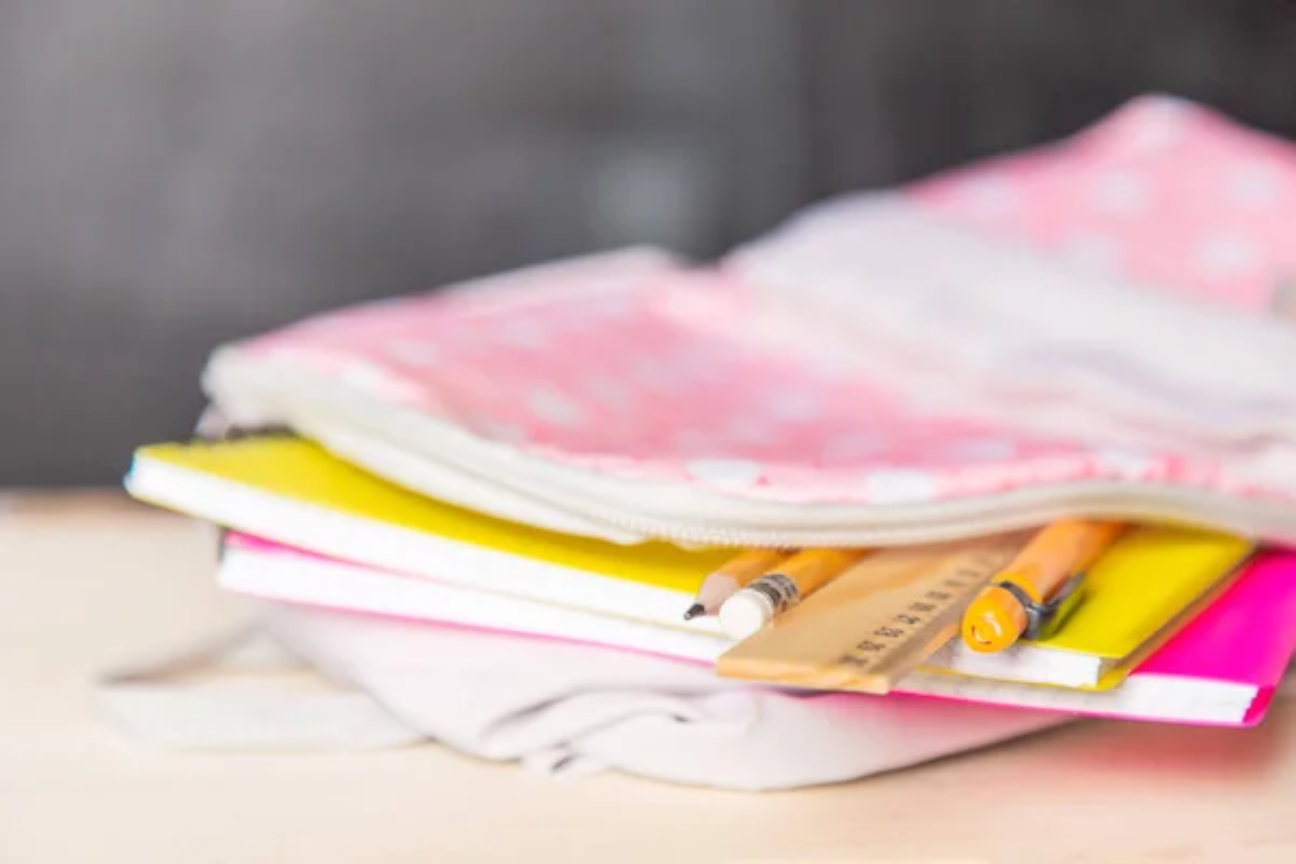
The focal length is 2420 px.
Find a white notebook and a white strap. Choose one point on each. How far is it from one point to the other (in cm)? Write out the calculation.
White notebook: pixel (668, 640), depth ≈ 39.6 cm
White strap: pixel (243, 700), depth ≈ 41.7 cm
Difference in the image plane ≈ 7.4 cm
Depth difference = 41.7 - 39.6 = 2.1 cm
Straight-line distance = √(difference in the image plane² + depth difference²) = √(7.4² + 2.1²) = 7.7 cm
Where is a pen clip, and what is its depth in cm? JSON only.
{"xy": [1048, 610], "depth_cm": 37.8}
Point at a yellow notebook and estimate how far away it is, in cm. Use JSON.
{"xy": [411, 528], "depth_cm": 40.6}
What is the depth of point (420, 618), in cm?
41.3
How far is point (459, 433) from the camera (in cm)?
41.2
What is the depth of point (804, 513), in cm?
39.9
